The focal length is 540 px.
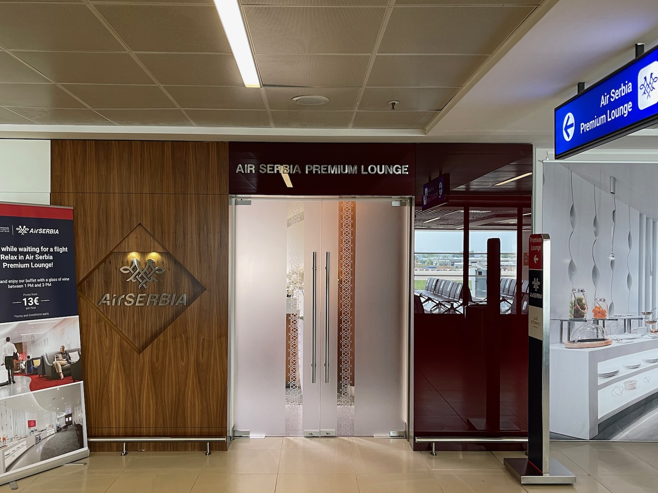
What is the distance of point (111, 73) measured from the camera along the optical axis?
372 centimetres

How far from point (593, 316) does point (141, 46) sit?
504cm

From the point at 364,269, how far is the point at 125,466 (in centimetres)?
299

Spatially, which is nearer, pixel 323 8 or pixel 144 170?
pixel 323 8

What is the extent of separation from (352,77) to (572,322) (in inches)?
145

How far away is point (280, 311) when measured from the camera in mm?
5712

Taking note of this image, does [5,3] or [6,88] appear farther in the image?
[6,88]

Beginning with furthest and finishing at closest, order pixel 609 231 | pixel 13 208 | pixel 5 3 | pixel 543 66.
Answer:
pixel 609 231 → pixel 13 208 → pixel 543 66 → pixel 5 3

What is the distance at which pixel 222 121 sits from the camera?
16.3ft

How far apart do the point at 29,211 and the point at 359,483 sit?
3796 millimetres

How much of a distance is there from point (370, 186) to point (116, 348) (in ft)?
9.86

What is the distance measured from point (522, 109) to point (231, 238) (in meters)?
3.00

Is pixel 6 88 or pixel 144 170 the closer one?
pixel 6 88

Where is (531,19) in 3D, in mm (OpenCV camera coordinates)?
(1020, -1141, 2786)

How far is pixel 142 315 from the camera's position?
537 cm

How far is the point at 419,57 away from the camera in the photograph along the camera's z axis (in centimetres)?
341

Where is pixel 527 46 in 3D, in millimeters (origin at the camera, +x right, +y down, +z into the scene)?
(1082, -1092, 3012)

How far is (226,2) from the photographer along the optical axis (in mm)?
2550

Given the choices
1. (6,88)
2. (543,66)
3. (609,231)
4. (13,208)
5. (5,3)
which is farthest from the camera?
(609,231)

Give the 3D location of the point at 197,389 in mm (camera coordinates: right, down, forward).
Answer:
(-1314, 1430, 5364)

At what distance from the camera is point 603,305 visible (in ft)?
19.0

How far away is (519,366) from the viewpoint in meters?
5.50

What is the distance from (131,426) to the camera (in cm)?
531
